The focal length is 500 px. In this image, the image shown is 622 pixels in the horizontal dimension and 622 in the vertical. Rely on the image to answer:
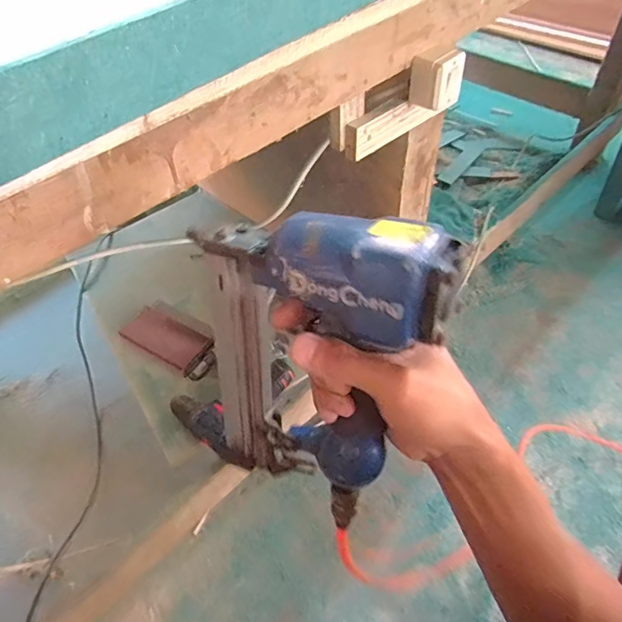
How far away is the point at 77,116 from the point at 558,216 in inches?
56.54

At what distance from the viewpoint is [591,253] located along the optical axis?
127.7cm

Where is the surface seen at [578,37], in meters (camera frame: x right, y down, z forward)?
(1.070, -1.095, 1.987)

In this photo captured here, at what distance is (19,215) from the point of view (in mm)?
360

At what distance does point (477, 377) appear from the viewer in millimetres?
1094

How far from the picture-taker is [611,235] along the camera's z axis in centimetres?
134.4

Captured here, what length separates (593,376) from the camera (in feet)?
3.476

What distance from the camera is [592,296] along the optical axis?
1.187m

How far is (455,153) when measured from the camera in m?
1.645

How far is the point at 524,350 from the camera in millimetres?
1118

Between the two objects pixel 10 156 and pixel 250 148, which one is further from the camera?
pixel 250 148

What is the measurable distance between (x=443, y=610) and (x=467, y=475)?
640 mm

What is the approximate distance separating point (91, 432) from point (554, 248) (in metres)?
1.224

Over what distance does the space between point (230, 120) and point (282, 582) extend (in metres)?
0.754

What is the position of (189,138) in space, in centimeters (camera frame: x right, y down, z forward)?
(-10.5, -14.9, 43.0)

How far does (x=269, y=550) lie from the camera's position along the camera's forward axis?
0.885 meters

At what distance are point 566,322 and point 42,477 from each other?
119.0 cm

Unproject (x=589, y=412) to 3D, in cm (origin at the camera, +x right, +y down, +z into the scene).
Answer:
(56.4, 20.5, 100.7)

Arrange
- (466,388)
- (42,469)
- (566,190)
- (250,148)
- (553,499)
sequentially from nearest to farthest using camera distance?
(466,388)
(250,148)
(553,499)
(42,469)
(566,190)

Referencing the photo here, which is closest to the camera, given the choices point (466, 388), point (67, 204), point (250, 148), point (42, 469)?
point (466, 388)

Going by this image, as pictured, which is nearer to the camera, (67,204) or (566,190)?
(67,204)

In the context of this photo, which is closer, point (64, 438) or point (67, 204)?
point (67, 204)

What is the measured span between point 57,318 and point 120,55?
3.799 feet
